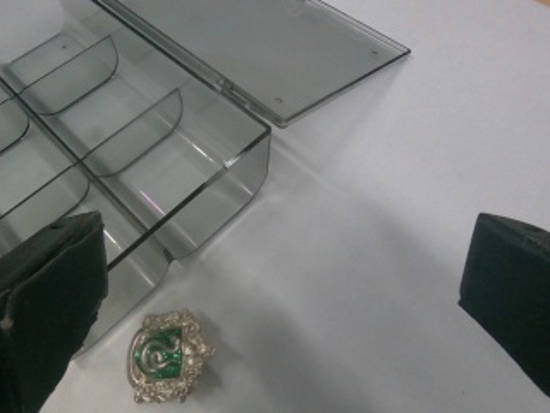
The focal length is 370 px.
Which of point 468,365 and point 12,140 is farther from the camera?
point 12,140

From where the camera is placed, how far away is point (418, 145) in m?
0.20

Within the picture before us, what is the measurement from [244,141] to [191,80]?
0.05 m

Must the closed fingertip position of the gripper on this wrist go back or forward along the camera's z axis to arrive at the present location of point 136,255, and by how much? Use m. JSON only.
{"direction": "forward", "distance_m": 0.024}

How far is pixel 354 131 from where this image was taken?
0.20 meters

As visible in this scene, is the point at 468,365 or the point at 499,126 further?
the point at 499,126

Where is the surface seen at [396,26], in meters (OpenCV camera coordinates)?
(0.077, -0.115, 0.244)

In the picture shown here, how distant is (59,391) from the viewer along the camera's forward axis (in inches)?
5.64

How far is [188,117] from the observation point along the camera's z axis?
0.20 metres

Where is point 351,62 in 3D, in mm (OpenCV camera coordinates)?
(45, -86, 228)

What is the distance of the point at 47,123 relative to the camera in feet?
0.66

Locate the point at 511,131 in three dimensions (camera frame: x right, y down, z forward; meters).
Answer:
(0.125, -0.040, 0.208)

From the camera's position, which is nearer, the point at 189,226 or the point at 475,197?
the point at 189,226

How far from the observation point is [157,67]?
185 millimetres

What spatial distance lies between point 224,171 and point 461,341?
119mm

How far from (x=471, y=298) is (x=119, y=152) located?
17.3cm

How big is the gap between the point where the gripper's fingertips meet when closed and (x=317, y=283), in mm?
64

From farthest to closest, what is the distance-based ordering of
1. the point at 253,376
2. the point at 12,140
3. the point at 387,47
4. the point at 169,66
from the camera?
1. the point at 387,47
2. the point at 12,140
3. the point at 169,66
4. the point at 253,376

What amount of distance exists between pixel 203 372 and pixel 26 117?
171mm

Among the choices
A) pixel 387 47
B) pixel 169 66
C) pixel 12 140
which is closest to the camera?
pixel 169 66

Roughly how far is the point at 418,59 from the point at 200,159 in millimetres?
145

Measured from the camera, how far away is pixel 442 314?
163 mm

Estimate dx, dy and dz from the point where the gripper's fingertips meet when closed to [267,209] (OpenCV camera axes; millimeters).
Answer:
(-4, -5, 70)

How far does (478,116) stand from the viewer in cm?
21.2

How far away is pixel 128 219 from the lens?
177 mm

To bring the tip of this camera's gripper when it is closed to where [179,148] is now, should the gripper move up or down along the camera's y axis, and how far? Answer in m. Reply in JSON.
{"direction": "up", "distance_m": 0.037}
